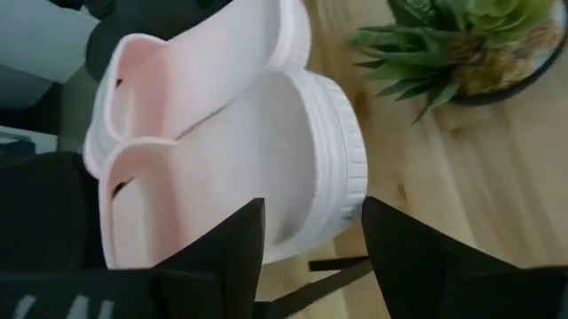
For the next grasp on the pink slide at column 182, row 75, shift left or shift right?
Pretty sure it's left.
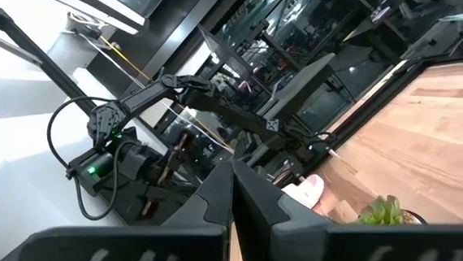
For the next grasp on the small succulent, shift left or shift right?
Pretty sure it's right.
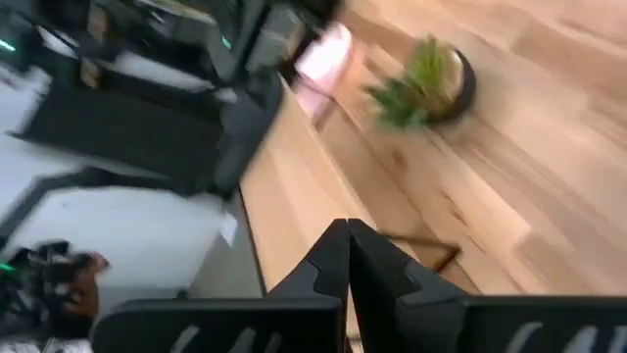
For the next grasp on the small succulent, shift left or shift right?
Pretty sure it's right.
